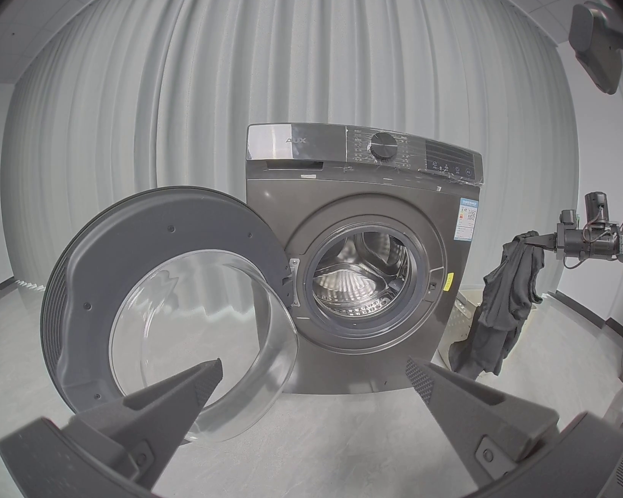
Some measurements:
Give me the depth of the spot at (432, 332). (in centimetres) 53.6cm
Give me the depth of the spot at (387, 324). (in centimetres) 52.7cm
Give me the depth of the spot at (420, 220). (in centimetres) 44.9cm
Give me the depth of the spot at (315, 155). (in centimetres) 39.5cm
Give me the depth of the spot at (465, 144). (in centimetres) 85.7cm
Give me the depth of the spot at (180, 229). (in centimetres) 21.8cm
